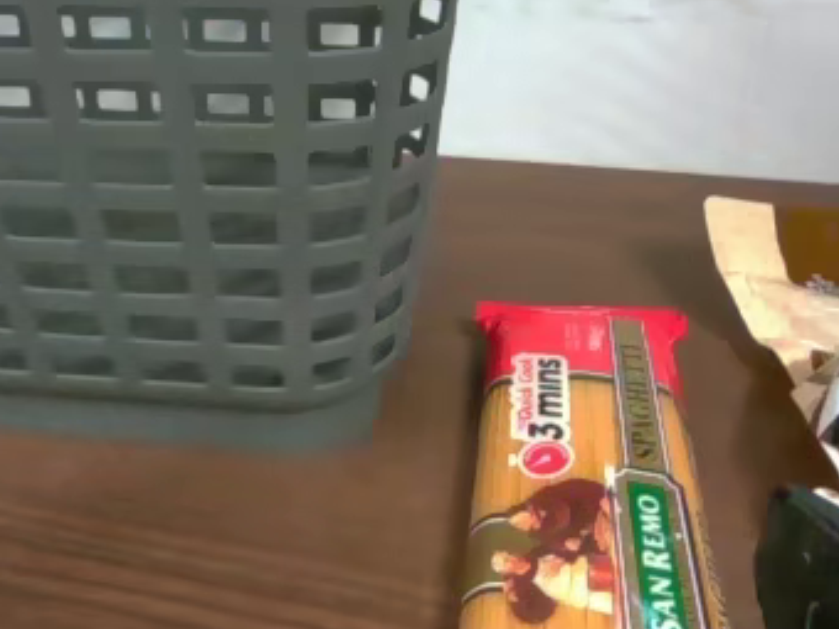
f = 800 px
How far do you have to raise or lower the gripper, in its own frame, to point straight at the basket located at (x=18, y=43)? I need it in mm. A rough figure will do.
up: 20 mm
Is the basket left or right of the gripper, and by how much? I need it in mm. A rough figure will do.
left: 110 mm
